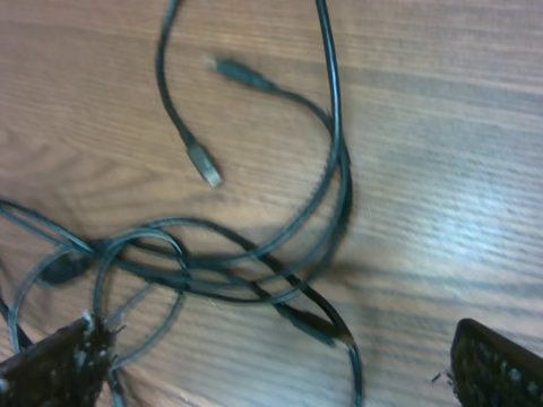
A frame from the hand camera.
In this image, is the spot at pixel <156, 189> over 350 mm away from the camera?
no
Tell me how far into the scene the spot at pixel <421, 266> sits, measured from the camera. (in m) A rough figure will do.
~0.19 m
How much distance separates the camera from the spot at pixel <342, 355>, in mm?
~197 mm
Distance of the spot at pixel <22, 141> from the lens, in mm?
~279 mm
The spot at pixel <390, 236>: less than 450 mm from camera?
yes
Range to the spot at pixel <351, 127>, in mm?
~209 mm
